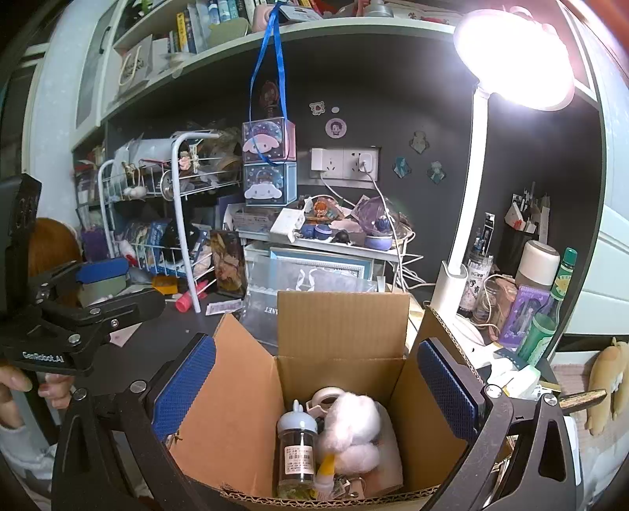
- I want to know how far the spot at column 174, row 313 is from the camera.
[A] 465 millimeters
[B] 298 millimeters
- A
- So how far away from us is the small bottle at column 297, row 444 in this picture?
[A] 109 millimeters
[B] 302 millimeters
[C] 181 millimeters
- C
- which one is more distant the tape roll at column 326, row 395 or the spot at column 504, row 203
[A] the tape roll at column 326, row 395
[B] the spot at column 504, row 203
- B
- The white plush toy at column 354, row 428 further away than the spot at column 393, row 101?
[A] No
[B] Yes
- A
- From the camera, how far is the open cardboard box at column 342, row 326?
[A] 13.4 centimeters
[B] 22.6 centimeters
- B
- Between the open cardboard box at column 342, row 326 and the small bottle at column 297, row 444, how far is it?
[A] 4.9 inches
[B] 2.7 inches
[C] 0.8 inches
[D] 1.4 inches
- A
